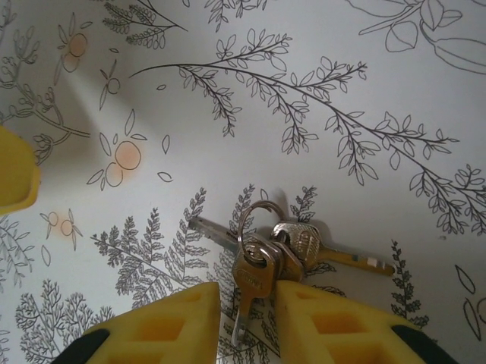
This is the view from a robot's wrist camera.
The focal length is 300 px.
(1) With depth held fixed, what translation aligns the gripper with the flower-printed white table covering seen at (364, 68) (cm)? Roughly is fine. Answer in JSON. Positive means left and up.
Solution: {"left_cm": -4, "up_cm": 7}
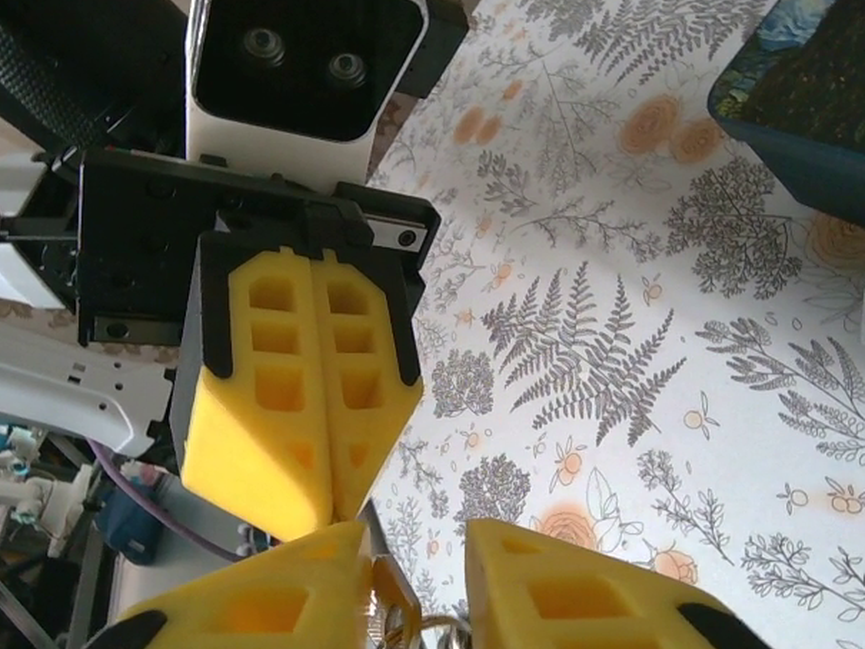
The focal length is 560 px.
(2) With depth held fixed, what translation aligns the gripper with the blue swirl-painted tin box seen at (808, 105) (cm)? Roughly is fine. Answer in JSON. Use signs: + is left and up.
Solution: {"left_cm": -13, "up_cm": 6}
